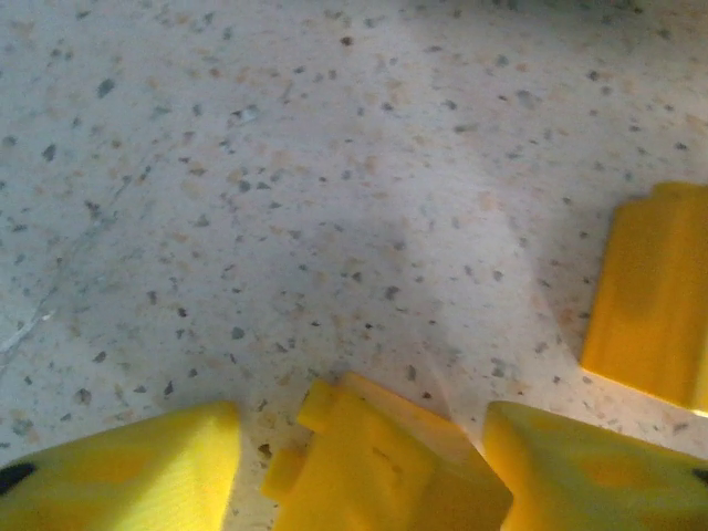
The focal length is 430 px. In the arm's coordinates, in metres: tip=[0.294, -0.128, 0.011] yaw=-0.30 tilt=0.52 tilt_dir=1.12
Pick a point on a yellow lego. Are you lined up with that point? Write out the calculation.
Yellow lego: pixel (382, 466)
Going straight down, the gripper lands at: (359, 423)
Gap right in the picture ≈ 0.002 m
Gap up in the picture ≈ 0.000 m
Picture right, in the arm's axes = (cos(yaw), sin(yaw)) = (cos(-0.30), sin(-0.30)) = (0.955, -0.296)
Picture up, in the arm's axes = (-sin(yaw), cos(yaw)) = (0.296, 0.955)
Move = gap right × picture right + gap up × picture up = 0.002 × (0.955, -0.296) + 0.000 × (0.296, 0.955) = (0.002, -0.001) m
New position = tip + move = (0.294, -0.128) + (0.002, -0.001) = (0.296, -0.129) m
Distance to move = √(0.002² + (-0.001)²) = 0.002 m
Lined up (within 0.02 m)? 0.002 < 0.02, so yes
